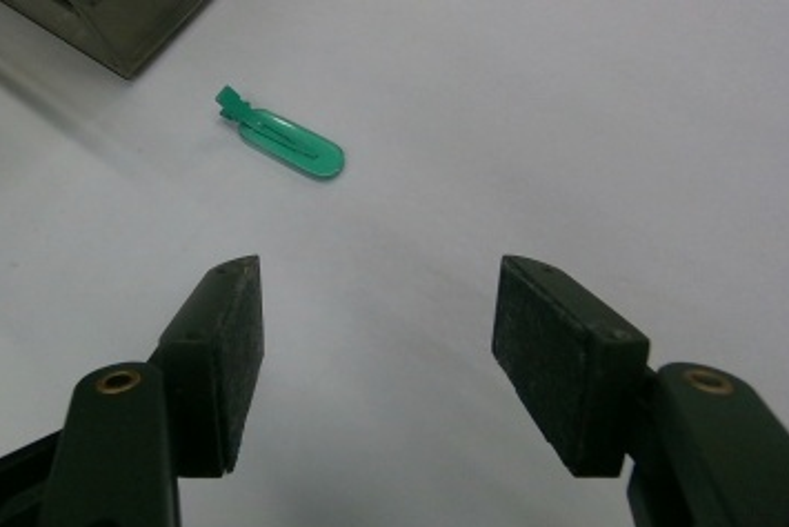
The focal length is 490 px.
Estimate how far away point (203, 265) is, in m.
0.170
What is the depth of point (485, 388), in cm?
14.6
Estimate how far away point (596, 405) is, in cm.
6.9
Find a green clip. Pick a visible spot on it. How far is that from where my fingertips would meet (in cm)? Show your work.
Where the fingertips would meet: pixel (379, 294), depth ≈ 11.2 cm
Green clip: pixel (283, 138), depth ≈ 18.0 cm
Forward = object depth − fingertip depth = 18.0 − 11.2 = 6.8 cm
Right of the fingertips ≈ -3.0 cm
Down from the fingertips ≈ -5.4 cm
Straight-line distance = √(forward² + right² + down²) = √(6.8² + (-3.0)² + (-5.4)²) = 9.2 cm
